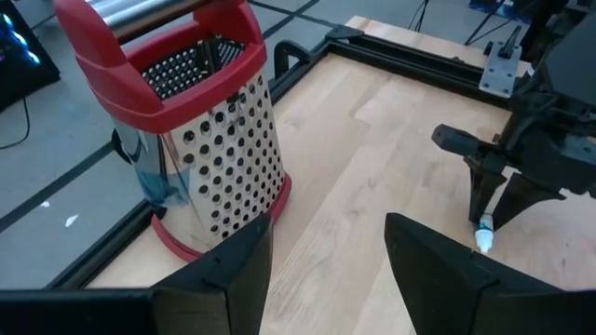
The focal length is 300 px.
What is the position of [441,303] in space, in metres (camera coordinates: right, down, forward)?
(0.034, 0.032, 0.071)

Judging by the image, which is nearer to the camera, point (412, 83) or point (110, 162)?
point (412, 83)

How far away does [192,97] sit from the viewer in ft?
0.603

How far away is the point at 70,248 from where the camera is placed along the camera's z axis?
120.3 centimetres

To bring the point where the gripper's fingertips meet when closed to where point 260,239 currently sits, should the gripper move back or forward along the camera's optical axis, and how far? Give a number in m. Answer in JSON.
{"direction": "back", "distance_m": 0.027}

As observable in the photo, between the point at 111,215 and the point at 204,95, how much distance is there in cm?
137.5

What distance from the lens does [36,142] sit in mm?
1586

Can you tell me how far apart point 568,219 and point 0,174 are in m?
2.090

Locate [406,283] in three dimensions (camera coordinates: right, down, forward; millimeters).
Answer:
(31, 33, 89)

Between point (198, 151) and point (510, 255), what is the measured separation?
0.350m

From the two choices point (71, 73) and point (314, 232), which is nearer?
point (314, 232)

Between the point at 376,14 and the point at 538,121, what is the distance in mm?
2730

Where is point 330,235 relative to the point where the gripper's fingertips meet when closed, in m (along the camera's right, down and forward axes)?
(0.024, 0.056, 0.240)

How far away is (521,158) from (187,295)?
0.344 metres

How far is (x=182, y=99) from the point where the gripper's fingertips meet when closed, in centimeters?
12.6

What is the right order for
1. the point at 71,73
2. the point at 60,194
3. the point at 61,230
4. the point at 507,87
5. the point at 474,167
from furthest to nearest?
the point at 71,73, the point at 60,194, the point at 61,230, the point at 507,87, the point at 474,167

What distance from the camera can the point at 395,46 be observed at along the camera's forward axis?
0.587 m

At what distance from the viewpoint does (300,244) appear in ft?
1.127

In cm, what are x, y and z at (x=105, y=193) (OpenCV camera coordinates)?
(-90.0, 10.3, 138.2)

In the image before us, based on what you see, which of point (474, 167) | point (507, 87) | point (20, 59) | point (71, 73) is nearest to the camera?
point (474, 167)

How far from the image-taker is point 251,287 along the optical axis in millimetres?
76

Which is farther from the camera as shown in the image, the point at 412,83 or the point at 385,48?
the point at 385,48

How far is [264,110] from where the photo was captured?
0.838 feet

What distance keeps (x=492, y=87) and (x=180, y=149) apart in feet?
1.700

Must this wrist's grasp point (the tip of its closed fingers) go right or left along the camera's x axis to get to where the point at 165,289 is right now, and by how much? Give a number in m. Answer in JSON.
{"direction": "left", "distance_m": 0.028}

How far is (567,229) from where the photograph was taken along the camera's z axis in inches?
14.10

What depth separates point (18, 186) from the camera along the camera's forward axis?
1408mm
